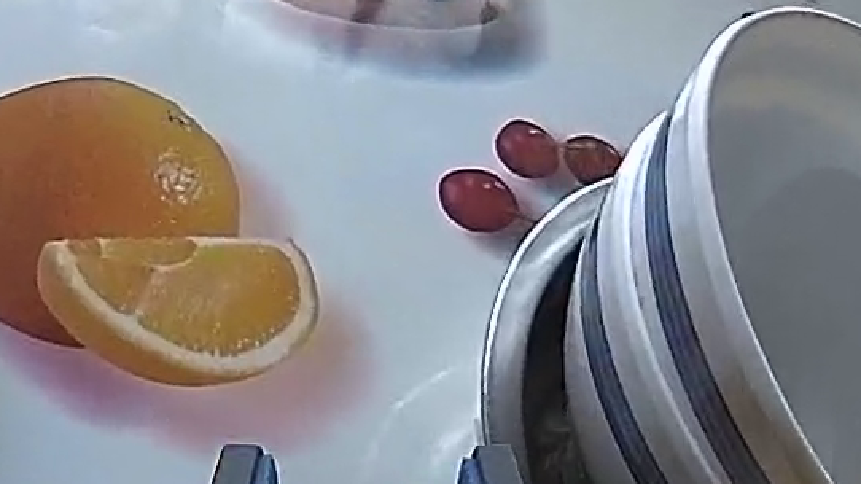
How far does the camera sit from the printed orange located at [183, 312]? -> 18.6 centimetres
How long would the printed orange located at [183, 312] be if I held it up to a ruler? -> 5.2 centimetres
